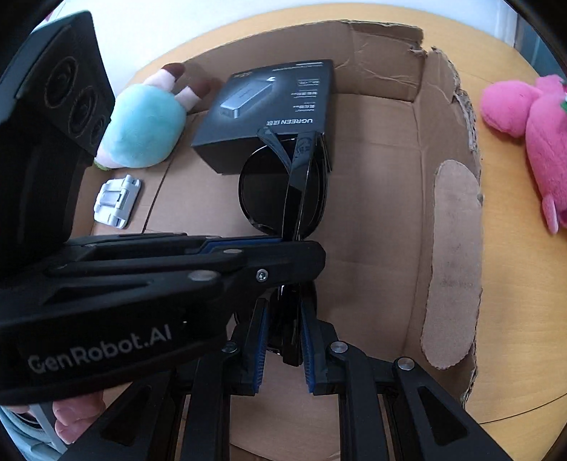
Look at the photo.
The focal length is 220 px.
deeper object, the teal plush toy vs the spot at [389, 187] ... The teal plush toy
